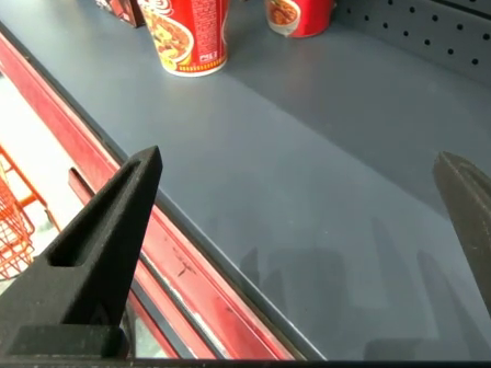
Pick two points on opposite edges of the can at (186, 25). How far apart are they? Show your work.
Real size ≈ 7.3 cm
Edges: (146, 25), (226, 25)
Size in pixels = 226 - 146 = 80 px
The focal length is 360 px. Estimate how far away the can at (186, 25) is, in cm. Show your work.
Distance from the camera = focal length · real size / size in pixels = 360 · 7.3 / 80 = 32.9 cm
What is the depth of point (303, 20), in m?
0.392
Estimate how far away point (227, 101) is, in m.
0.324
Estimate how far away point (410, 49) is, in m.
0.388
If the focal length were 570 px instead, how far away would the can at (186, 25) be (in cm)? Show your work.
Distance from the camera = focal length · real size / size in pixels = 570 · 7.3 / 80 = 52.0 cm
